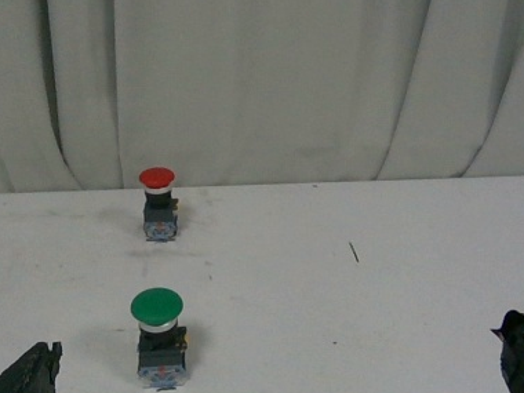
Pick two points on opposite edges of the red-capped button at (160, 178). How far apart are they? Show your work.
True span ≈ 3.6 cm
Edge pixels: (139, 178), (174, 178)
Apparent span = 174 − 139 = 35 px
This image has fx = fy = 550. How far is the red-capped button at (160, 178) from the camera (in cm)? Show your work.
Depth = focal length × true span / apparent span = 550 × 3.6 / 35 = 56.6 cm
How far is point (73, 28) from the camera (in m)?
0.581
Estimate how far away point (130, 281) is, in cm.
55.1
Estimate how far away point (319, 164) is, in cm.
70.3
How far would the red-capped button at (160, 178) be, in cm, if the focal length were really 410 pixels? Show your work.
Depth = focal length × true span / apparent span = 410 × 3.6 / 35 = 42.2 cm
